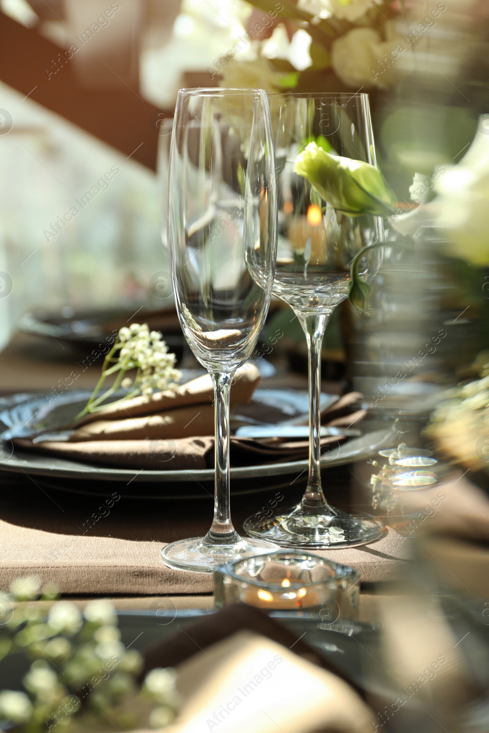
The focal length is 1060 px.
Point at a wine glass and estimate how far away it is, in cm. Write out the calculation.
Location: (220, 268)
Edge pixels: (212, 569), (223, 92)
Apparent size = sqrt((223 - 212)^2 + (569 - 92)^2) = 477 px
Real size: about 22.0 cm
Distance = focal length * real size / apparent size = 1060 * 22.0 / 477 = 48.9 cm
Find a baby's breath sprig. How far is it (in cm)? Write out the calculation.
Location: (138, 359)
Edge pixels: (75, 418), (164, 342)
Apparent size = sqrt((164 - 75)^2 + (418 - 342)^2) = 117 px
Real size: about 7.2 cm
Distance = focal length * real size / apparent size = 1060 * 7.2 / 117 = 65.2 cm
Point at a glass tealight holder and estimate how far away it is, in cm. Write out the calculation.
Location: (290, 585)
Edge pixels: (214, 578), (359, 592)
Apparent size = sqrt((359 - 214)^2 + (592 - 578)^2) = 146 px
Real size: about 5.7 cm
Distance = focal length * real size / apparent size = 1060 * 5.7 / 146 = 41.4 cm
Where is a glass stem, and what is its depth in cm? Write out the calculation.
Location: (314, 405)
Edge pixels: (314, 314), (314, 509)
Apparent size = 509 - 314 = 195 px
Real size: about 10.4 cm
Distance = focal length * real size / apparent size = 1060 * 10.4 / 195 = 56.5 cm
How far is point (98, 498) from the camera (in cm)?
56.2
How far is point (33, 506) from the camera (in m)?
0.556
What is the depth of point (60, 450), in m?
0.564
